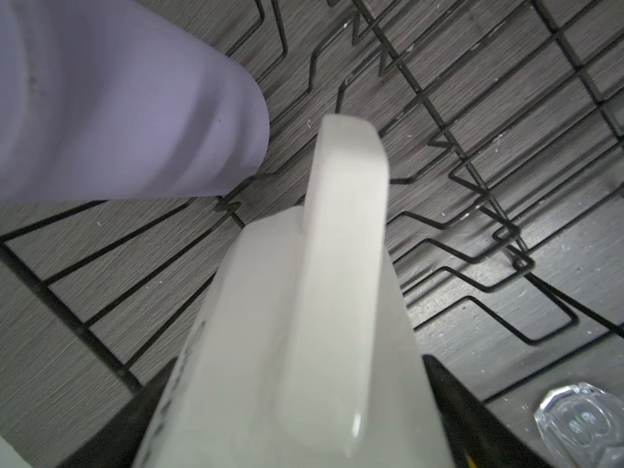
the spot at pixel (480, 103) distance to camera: 18.0 cm
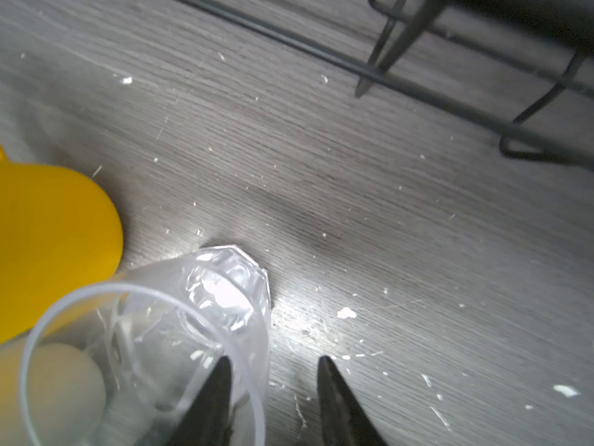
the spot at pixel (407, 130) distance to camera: 13.4 cm
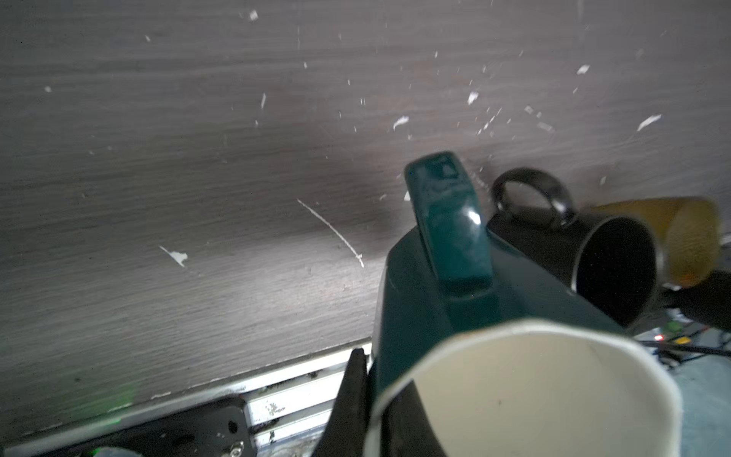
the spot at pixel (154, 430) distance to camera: 18.9 cm
